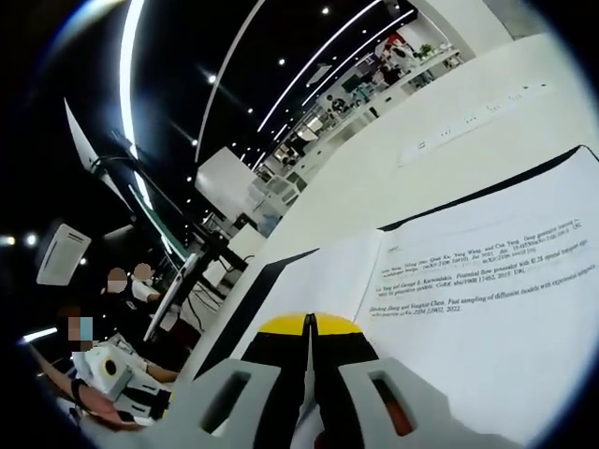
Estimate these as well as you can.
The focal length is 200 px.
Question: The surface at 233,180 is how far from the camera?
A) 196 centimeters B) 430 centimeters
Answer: B) 430 centimeters

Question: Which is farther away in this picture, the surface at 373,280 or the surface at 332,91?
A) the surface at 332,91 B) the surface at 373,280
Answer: A) the surface at 332,91

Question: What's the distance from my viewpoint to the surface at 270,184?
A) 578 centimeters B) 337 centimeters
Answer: B) 337 centimeters

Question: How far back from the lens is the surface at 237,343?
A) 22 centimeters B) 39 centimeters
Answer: A) 22 centimeters

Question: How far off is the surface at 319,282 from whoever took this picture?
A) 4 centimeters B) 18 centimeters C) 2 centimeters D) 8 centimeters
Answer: B) 18 centimeters

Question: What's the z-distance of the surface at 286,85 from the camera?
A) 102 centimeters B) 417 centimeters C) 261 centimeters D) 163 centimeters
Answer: B) 417 centimeters

